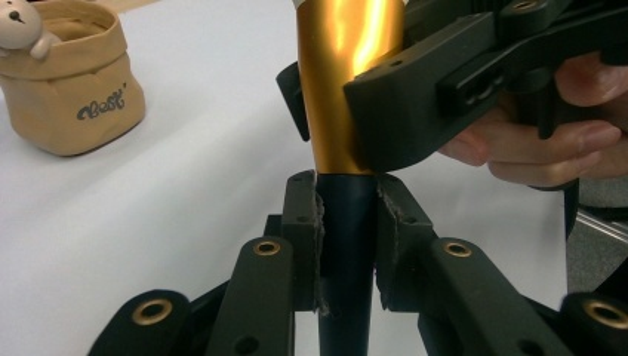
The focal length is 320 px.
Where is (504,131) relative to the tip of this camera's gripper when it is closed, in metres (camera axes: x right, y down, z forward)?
(0.074, -0.028, 0.028)

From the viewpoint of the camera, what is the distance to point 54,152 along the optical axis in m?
0.218

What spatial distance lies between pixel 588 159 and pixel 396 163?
0.392ft

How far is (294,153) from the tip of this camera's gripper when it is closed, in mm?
149

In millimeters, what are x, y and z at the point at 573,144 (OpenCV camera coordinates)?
(106, -14, 130)

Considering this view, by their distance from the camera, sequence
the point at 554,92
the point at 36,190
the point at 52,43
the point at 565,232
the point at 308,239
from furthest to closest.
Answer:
1. the point at 565,232
2. the point at 36,190
3. the point at 52,43
4. the point at 554,92
5. the point at 308,239

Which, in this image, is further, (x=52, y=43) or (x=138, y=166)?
(x=138, y=166)

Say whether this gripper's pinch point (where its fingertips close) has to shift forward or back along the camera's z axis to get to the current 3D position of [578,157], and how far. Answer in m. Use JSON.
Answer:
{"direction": "forward", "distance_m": 0.023}

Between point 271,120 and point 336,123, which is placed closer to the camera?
point 336,123

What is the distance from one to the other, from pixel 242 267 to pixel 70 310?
159 millimetres

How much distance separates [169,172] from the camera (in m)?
0.229

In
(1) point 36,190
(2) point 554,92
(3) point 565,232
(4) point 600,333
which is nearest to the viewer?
(4) point 600,333

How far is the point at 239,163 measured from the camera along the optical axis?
24.3 cm

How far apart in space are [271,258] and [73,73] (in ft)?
0.670

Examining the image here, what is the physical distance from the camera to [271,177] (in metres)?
0.238

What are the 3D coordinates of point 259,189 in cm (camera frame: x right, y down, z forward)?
(-3.9, 0.8, 23.0)

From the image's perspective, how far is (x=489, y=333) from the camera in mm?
46

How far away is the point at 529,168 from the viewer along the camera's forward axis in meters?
0.145

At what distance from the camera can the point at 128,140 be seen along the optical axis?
0.799ft

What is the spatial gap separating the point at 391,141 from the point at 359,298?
0.138 feet

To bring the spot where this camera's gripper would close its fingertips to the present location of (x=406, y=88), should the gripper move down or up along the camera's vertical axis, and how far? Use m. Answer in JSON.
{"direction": "up", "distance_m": 0.026}

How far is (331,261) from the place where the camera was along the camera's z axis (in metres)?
0.083

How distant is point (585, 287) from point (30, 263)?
0.957 metres

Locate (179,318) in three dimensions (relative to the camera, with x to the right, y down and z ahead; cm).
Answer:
(-2.2, 2.3, 5.2)

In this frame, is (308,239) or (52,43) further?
(52,43)

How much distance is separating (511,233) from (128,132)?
300mm

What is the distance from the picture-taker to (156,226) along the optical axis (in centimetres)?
20.0
